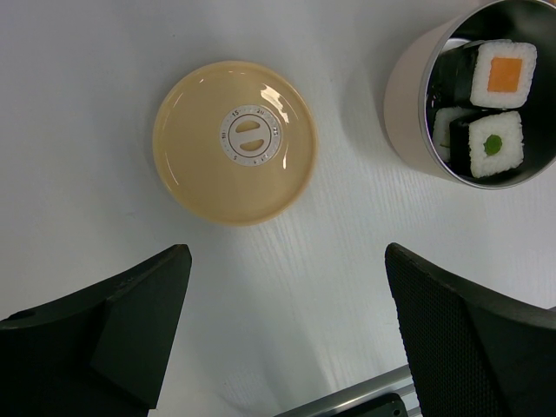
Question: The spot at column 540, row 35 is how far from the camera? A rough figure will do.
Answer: 22cm

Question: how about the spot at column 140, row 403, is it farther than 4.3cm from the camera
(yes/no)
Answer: yes

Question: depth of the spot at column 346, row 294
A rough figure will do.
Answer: 30cm

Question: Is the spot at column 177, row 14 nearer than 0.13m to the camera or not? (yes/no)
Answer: no

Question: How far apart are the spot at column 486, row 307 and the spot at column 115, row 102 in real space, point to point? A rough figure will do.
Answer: 24cm

